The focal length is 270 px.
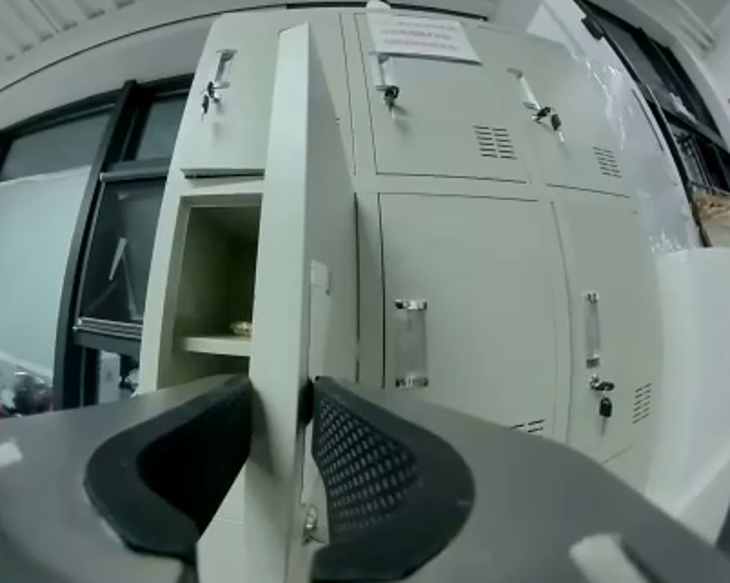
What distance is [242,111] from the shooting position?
33.8 cm

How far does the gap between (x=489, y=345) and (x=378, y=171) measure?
0.277 metres

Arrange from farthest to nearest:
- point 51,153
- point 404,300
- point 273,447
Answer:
point 51,153 → point 404,300 → point 273,447

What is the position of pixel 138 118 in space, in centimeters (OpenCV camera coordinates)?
(-131.5, -104.0, 107.6)

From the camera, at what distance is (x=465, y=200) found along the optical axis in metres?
0.387

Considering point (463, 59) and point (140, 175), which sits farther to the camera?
point (140, 175)

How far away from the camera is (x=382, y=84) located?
0.394 m

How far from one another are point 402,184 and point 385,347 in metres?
0.221

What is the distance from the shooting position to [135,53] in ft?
2.642

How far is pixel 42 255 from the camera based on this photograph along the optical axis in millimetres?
860

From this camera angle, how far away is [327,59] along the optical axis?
1.256 feet

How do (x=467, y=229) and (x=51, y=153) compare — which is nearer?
(x=467, y=229)

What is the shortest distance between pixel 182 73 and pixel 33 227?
135.7 centimetres

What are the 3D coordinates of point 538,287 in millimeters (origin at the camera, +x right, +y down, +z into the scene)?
(250, 0, 387)

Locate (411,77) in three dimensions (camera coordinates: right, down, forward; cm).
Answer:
(10.1, -36.5, 40.6)

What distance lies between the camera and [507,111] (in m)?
0.428

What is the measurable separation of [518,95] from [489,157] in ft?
0.623

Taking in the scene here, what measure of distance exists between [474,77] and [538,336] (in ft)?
1.487

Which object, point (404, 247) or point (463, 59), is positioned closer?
point (404, 247)

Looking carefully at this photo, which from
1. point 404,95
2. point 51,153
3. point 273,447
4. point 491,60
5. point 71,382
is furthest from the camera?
point 51,153

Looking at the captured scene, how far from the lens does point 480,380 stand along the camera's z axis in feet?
1.174

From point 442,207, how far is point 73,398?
63.89 inches

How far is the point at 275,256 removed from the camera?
0.358ft
